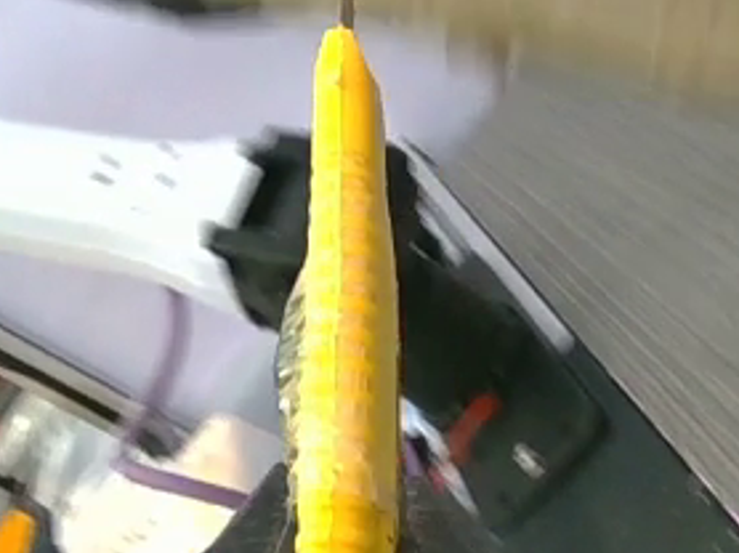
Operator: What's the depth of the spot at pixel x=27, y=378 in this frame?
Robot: 0.774m
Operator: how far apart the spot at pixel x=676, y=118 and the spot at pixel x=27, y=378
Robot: 0.506m
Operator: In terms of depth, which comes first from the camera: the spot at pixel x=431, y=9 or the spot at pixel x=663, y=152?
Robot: The spot at pixel x=431, y=9
